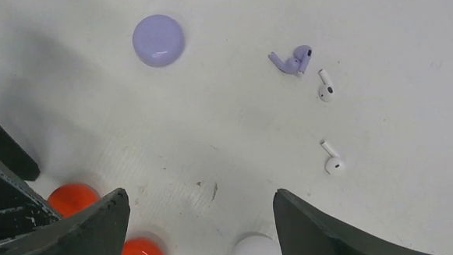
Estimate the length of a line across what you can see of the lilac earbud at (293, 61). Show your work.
Physical span ≈ 3.2 cm
Edge pixels: (275, 65), (309, 58)
Apparent span = √((309 − 275)² + (65 − 58)²) = 35 px
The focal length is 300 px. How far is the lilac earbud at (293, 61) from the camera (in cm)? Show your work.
Distance from the camera = focal length × physical span ÷ apparent span = 300 × 3.2 ÷ 35 = 27.4 cm
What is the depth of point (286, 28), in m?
0.300
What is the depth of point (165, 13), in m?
0.309
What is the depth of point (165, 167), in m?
0.285
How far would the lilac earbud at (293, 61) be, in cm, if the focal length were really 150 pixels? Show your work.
Distance from the camera = focal length × physical span ÷ apparent span = 150 × 3.2 ÷ 35 = 13.7 cm
